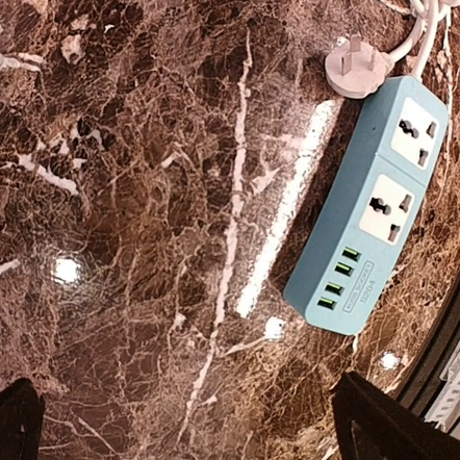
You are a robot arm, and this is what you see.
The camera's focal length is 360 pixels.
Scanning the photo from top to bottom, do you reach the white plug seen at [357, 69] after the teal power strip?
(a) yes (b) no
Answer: b
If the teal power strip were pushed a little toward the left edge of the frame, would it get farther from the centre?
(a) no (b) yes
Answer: a
